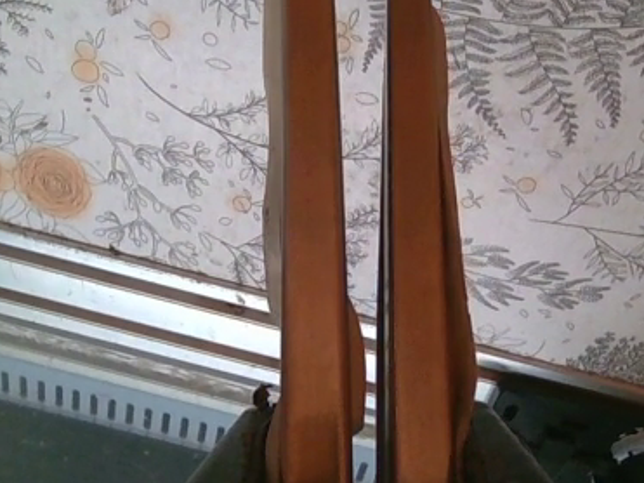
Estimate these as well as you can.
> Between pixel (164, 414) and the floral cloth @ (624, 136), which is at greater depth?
pixel (164, 414)
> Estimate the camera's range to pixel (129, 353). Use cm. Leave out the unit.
38.9
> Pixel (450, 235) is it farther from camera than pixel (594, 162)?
Nope
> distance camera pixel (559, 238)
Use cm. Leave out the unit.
31.5
